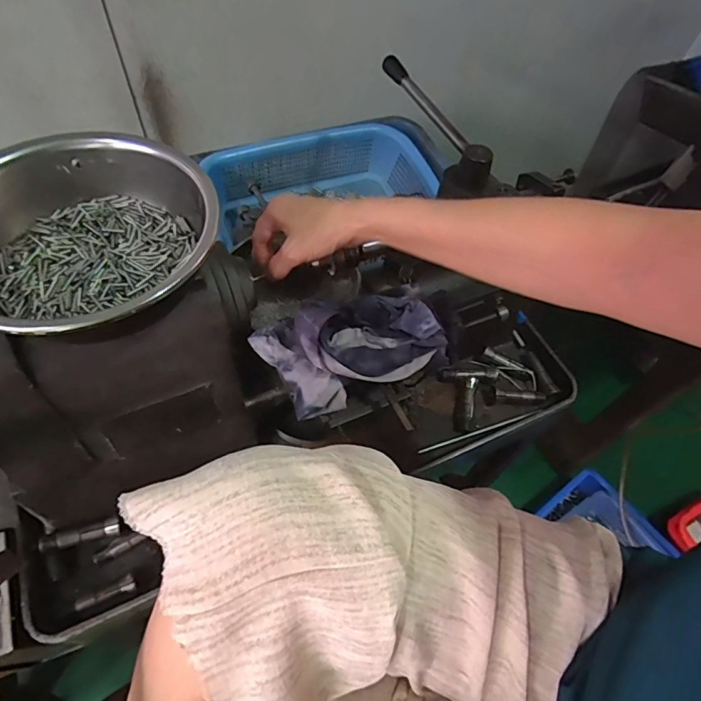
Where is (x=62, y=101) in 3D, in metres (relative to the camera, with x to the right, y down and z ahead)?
(-0.399, -0.345, 0.651)

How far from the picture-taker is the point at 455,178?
49.5cm

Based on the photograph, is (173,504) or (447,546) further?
(447,546)

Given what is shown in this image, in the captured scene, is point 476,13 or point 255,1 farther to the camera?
point 476,13

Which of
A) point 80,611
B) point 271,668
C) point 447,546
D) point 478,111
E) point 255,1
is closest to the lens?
point 271,668

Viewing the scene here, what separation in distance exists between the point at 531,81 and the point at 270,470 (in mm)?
1032

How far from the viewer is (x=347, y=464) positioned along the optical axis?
304 millimetres

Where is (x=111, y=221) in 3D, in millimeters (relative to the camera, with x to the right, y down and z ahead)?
(-191, -103, 374)

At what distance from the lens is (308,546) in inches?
10.35

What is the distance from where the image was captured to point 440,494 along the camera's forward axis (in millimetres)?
342

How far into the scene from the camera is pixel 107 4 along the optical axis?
59.2cm

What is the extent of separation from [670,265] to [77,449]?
0.47m

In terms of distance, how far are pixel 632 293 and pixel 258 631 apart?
0.31 m

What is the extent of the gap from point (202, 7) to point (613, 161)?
1028 mm

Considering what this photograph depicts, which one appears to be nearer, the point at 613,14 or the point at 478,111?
the point at 613,14

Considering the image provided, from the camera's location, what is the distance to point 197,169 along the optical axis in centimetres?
35.0

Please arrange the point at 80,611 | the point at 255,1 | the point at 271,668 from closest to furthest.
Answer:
the point at 271,668 → the point at 80,611 → the point at 255,1

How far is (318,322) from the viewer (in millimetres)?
371

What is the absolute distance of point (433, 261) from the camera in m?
0.39

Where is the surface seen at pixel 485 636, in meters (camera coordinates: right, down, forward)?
(0.087, 0.184, 0.302)

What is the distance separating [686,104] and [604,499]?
2.954ft

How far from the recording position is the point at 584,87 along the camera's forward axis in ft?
3.22

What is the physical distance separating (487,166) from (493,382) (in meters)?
0.30
